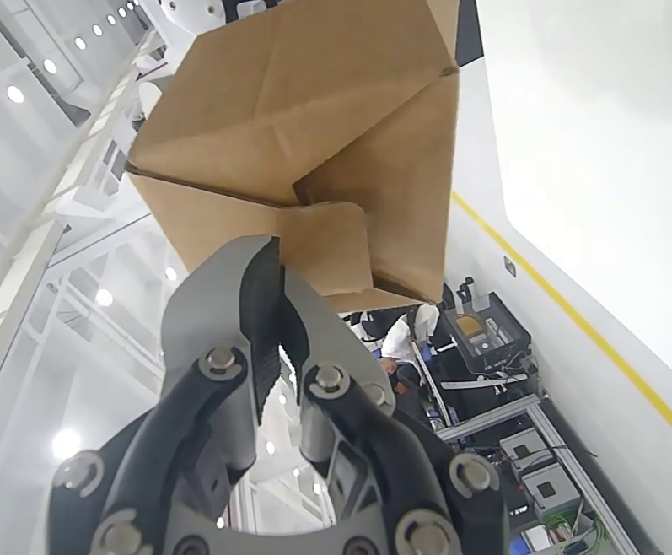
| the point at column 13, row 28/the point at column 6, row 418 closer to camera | point at column 6, row 418 |
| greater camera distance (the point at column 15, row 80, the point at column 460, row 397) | point at column 15, row 80 |
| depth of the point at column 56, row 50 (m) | 9.1 |
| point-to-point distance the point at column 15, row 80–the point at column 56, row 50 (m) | 1.5 |
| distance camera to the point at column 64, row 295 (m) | 7.3 |
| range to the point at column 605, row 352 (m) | 2.1 |
